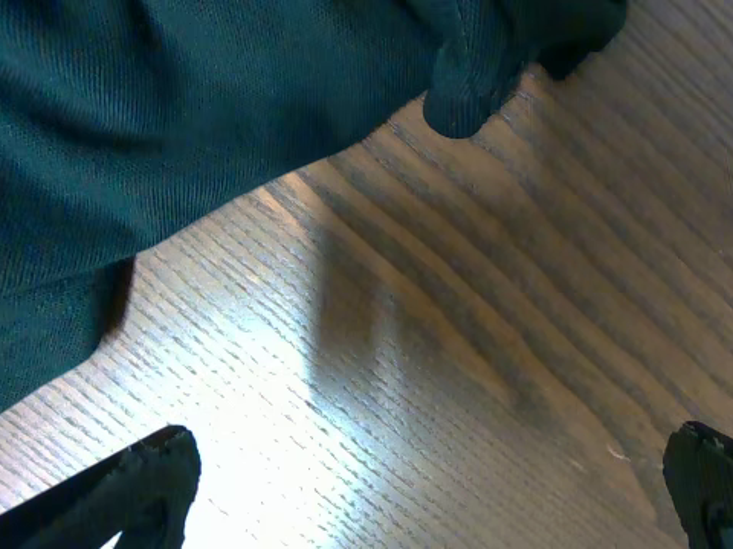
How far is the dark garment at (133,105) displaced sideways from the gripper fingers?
Looks like 2.9 in left.
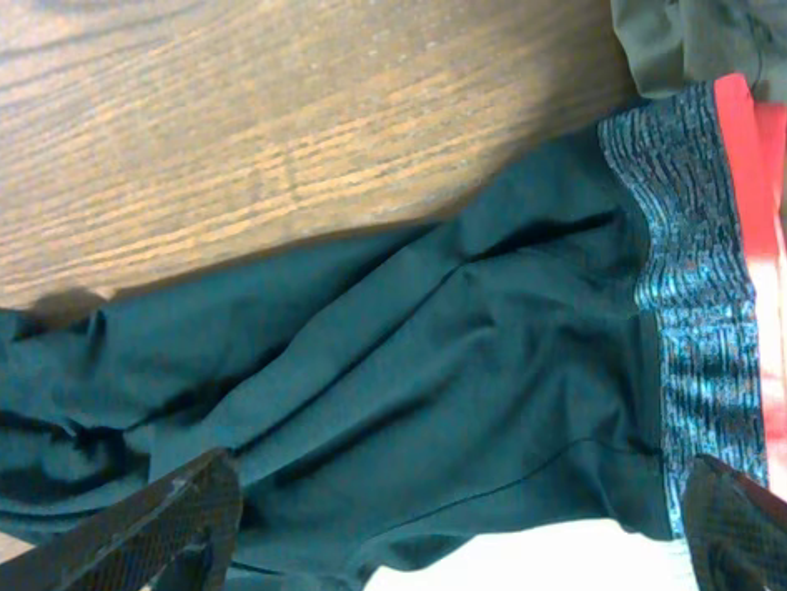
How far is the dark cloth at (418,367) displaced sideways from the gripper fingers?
Looks like 0.8 in left.
